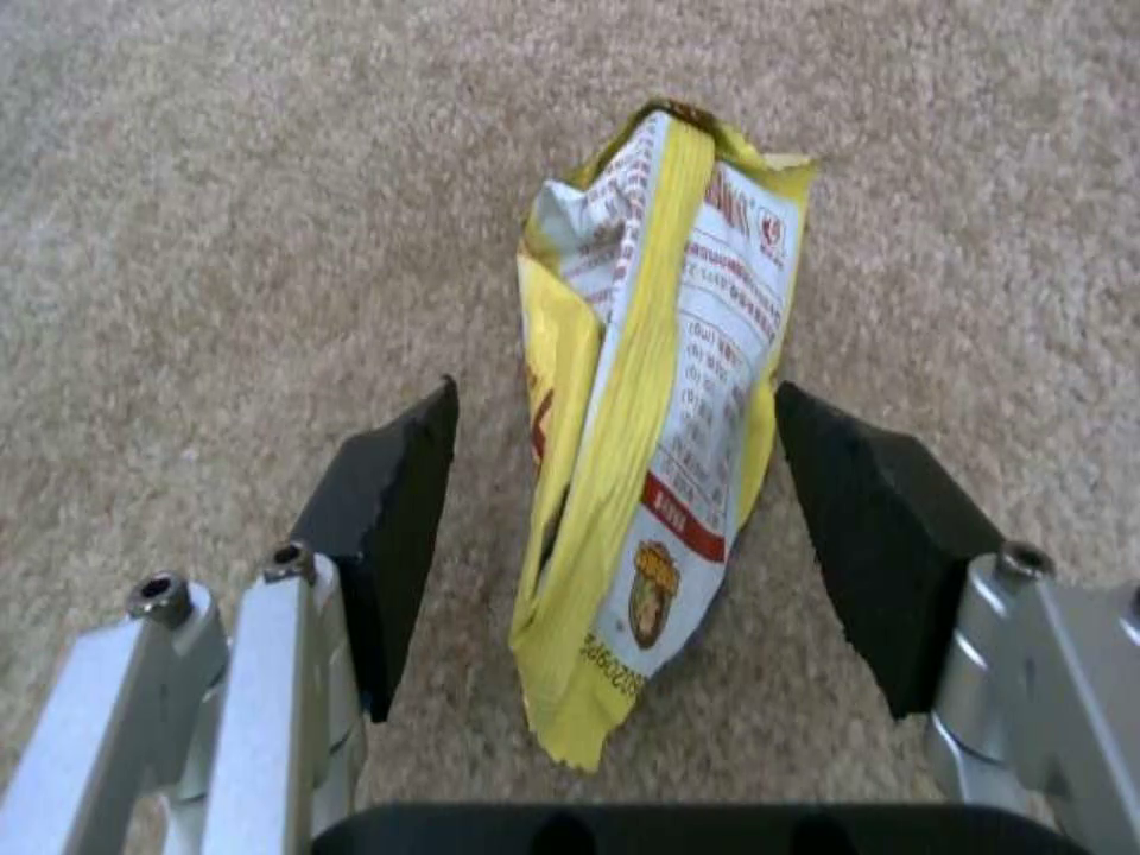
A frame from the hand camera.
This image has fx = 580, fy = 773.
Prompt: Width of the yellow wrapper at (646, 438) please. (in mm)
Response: 55 millimetres.

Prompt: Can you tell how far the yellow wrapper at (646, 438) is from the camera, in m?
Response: 0.104 metres.

